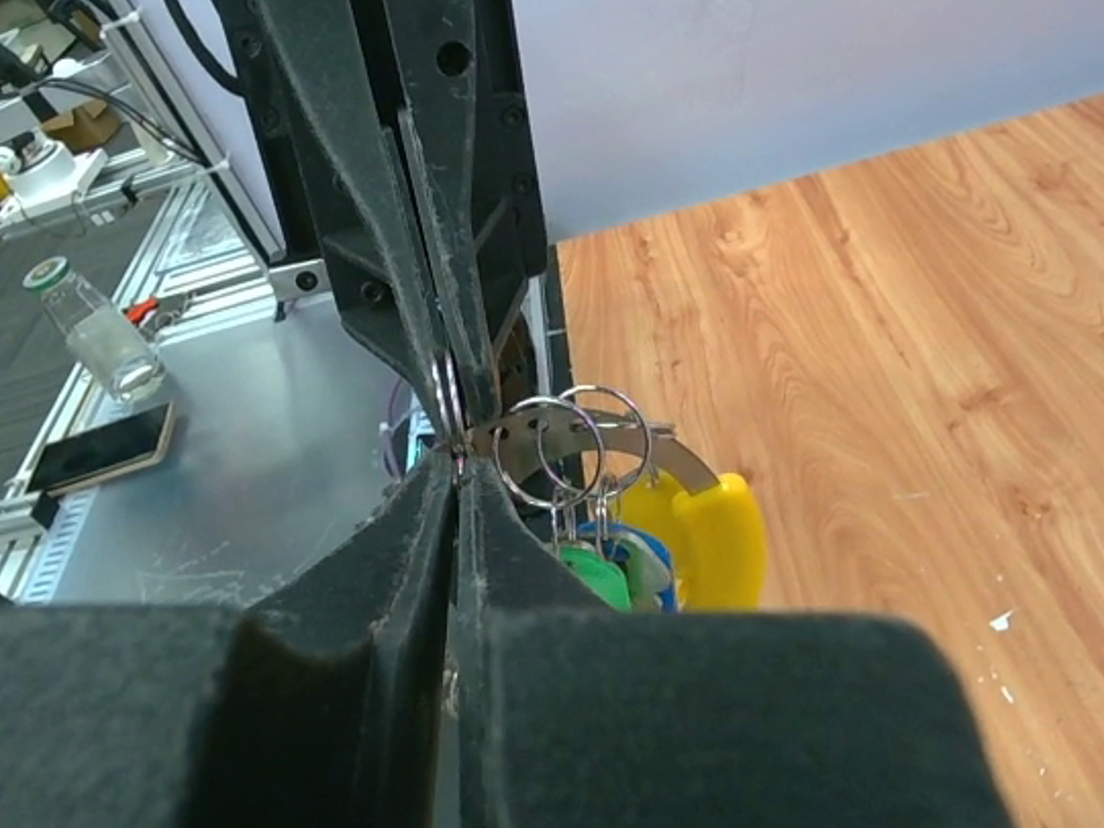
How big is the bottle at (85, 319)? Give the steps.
Actual size ≈ 17.6 cm
Endpoints: (37, 267), (151, 392)
Apparent size = √((151 - 37)² + (392 - 267)²) = 169 px
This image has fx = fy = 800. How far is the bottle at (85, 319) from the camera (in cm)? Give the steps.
Distance from the camera = focal length × actual size / apparent size = 800 × 17.6 / 169 = 83.3 cm
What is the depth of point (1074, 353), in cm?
54.6
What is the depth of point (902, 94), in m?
0.786
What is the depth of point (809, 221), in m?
0.733
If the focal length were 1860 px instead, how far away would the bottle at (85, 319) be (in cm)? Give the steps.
Distance from the camera = focal length × actual size / apparent size = 1860 × 17.6 / 169 = 193.7 cm
